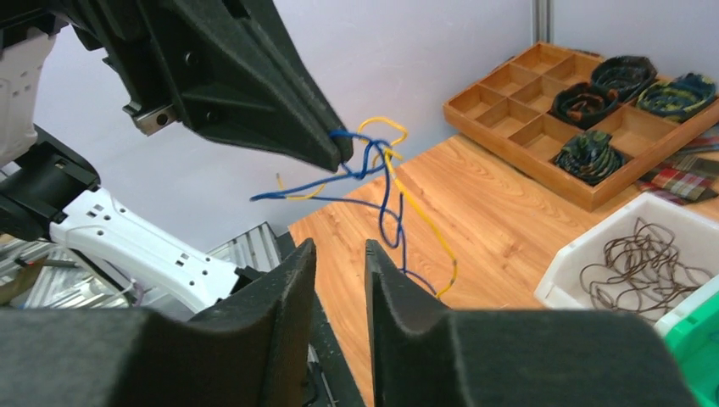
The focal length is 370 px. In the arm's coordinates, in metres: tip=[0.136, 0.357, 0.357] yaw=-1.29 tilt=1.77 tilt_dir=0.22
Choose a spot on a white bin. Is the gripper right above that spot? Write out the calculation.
White bin: at (560, 292)
Spot straight below the gripper: below the picture
Gap right in the picture ~ 0.159 m
Gap up in the picture ~ 0.160 m
Picture right, in the arm's axes = (cos(yaw), sin(yaw)) = (cos(-1.29), sin(-1.29)) = (0.277, -0.961)
Picture up, in the arm's axes = (-sin(yaw), cos(yaw)) = (0.961, 0.277)
Move = gap right * picture right + gap up * picture up = 0.159 * (0.277, -0.961) + 0.160 * (0.961, 0.277) = (0.198, -0.108) m
Goal = tip + move = (0.136, 0.357) + (0.198, -0.108) = (0.334, 0.249) m
Distance to move = sqrt(0.198**2 + (-0.108)**2) = 0.226 m
Lined up (within 0.02 m)? 0.226 >= 0.02, so no
